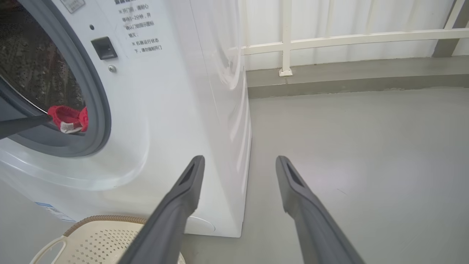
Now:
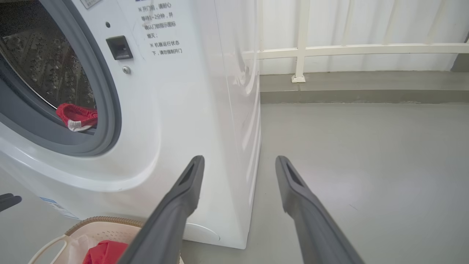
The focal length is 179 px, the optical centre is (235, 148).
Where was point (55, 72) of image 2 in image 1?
[42, 78]
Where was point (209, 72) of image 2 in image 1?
[189, 67]
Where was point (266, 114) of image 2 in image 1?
[255, 108]
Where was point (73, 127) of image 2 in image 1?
[65, 129]
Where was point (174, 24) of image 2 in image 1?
[152, 23]
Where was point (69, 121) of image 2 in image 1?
[62, 123]
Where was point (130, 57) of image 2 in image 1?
[115, 56]
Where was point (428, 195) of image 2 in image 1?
[412, 176]
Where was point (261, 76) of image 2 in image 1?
[248, 71]
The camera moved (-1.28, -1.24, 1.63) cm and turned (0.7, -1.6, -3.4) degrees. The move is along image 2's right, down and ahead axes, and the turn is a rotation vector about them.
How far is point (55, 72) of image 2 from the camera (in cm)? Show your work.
In image 1: (42, 78)
Lens distortion: too large to triangulate
Depth by eye: about 49.3 cm
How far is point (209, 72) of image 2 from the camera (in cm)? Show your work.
In image 1: (189, 67)
Lens distortion: small
Corrected for the turn = (189, 67) rotated by (-0.7, 1.6, 3.4) degrees = (199, 68)
Shift in x = 199 - 209 = -10 px
Pixels from centre = 199 - 235 = -36 px
Depth = (focal length * move right - pixels from centre * move ahead) / shift = (179 * (-1.28) - (-36) * 1.63) / (-10) = (-229.12 - (-58.68)) / (-10) = -170.44 / (-10) = 17.0 cm
